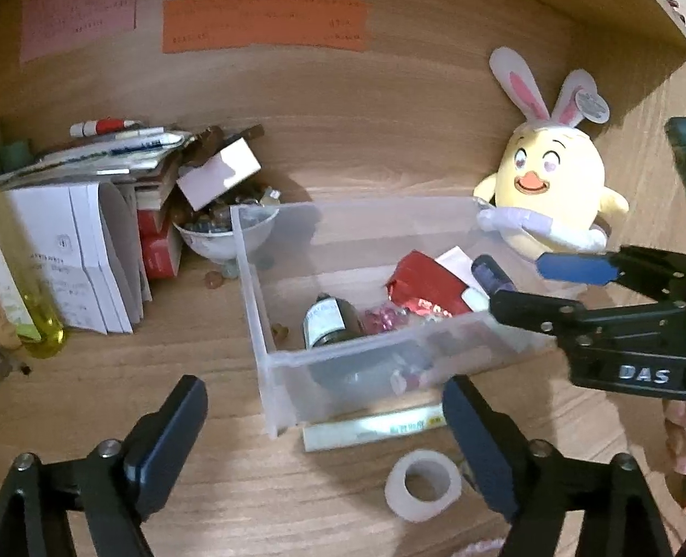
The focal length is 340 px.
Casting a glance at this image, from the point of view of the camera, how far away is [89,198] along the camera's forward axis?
0.545 feet

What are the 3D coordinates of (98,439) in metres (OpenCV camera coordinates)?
(-0.160, 0.106, 0.159)

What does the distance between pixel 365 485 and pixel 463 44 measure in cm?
44.6

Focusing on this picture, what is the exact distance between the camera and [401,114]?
0.356 m

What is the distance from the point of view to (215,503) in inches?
5.78

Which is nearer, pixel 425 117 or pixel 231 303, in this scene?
pixel 231 303

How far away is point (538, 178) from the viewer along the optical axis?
12.85 inches

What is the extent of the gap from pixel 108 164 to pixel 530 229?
15.54 inches

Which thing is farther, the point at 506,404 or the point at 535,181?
the point at 535,181

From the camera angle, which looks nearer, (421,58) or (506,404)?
(506,404)

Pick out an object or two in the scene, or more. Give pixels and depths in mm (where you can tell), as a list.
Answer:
- dark green bottle (326, 322): 212 mm
- pale tube (375, 428): 186 mm
- bowl (212, 239): 274 mm
- clear plastic bin (249, 275)

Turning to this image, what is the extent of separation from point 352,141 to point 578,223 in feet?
0.907

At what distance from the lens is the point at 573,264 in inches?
7.08

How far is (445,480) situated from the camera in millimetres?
152

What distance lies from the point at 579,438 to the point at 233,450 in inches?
9.84

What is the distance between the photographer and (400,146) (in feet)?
1.251

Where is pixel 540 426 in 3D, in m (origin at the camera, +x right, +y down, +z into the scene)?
(0.149, 0.108, 0.201)

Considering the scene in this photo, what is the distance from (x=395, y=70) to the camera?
32.2 centimetres
